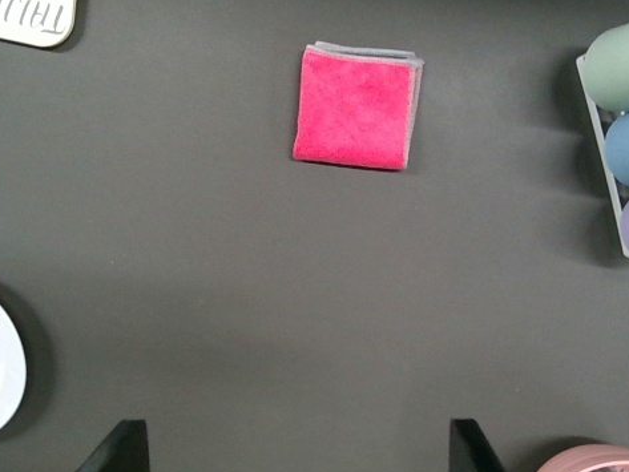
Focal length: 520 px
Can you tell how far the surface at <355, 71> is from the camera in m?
about 0.535 metres
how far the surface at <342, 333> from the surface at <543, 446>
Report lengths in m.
about 0.275 metres
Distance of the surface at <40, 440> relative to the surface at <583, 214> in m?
about 0.700 metres
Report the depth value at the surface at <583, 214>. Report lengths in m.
about 0.553 metres
